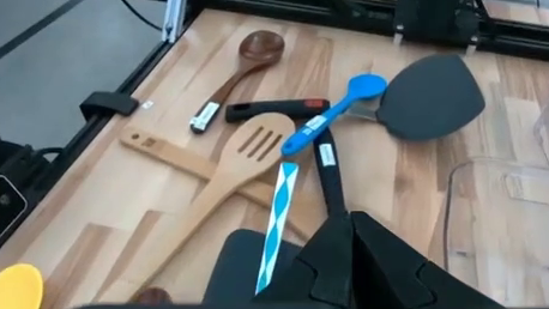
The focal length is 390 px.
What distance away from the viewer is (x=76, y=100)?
6.012ft

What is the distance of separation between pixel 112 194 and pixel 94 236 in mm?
45

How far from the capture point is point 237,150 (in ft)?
1.323

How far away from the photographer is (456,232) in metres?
0.344

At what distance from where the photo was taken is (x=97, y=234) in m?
0.354

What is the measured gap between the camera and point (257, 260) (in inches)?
11.30

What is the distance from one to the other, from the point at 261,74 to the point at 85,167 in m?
0.233

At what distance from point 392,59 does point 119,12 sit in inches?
89.44

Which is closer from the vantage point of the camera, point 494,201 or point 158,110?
point 494,201

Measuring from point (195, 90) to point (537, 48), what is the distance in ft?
1.588

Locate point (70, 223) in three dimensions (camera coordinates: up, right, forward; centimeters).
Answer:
(-6.1, -17.9, 36.3)

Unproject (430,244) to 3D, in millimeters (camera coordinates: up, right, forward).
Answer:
(-81, 141, 337)

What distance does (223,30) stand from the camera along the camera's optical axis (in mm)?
592

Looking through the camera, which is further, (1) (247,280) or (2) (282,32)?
(2) (282,32)

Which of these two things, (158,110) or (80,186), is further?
(158,110)

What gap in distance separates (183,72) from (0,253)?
28.0 cm

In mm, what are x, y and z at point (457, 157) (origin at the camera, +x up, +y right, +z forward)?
(-3, 200, 409)

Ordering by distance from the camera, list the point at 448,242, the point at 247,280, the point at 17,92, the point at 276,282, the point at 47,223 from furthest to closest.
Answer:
the point at 17,92 > the point at 47,223 > the point at 448,242 > the point at 247,280 > the point at 276,282

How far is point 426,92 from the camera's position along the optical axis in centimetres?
42.1

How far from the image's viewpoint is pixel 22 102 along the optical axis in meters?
1.835

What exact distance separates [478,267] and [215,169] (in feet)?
0.851

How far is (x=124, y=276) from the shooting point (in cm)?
32.1

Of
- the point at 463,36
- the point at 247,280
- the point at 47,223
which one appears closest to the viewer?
the point at 247,280
